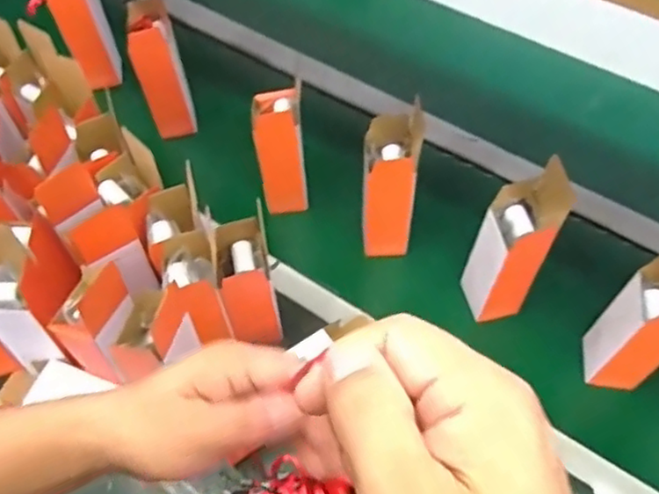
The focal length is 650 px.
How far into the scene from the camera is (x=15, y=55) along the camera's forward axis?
0.855 m

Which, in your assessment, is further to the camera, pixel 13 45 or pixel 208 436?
pixel 13 45

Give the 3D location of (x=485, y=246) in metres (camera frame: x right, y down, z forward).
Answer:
(0.180, 0.001, 0.766)

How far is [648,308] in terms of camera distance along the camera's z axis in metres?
0.668

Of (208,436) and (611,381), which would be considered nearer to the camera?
(208,436)

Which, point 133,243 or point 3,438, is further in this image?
point 133,243

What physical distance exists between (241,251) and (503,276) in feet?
0.975

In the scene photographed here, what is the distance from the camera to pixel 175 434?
1.096ft

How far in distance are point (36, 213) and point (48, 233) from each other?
0.085 feet

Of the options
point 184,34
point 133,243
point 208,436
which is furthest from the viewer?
point 184,34

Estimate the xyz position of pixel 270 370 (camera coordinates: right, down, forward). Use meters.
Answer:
(-0.032, 0.066, 0.342)

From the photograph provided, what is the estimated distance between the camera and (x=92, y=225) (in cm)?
70.6

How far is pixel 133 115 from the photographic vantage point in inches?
45.20

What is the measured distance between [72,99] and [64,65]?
0.155 feet

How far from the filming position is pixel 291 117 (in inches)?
31.81

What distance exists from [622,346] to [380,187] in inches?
12.57

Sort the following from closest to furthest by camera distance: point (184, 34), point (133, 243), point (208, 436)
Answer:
point (208, 436)
point (133, 243)
point (184, 34)

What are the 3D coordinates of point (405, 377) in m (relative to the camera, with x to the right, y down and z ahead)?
(0.024, 0.043, 0.211)

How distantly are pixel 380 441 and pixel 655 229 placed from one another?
2.672ft

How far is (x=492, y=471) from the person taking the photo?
0.592 feet

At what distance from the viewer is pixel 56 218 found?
2.461 feet

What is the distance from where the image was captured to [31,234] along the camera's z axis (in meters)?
0.735

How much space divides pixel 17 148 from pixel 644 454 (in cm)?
99.5
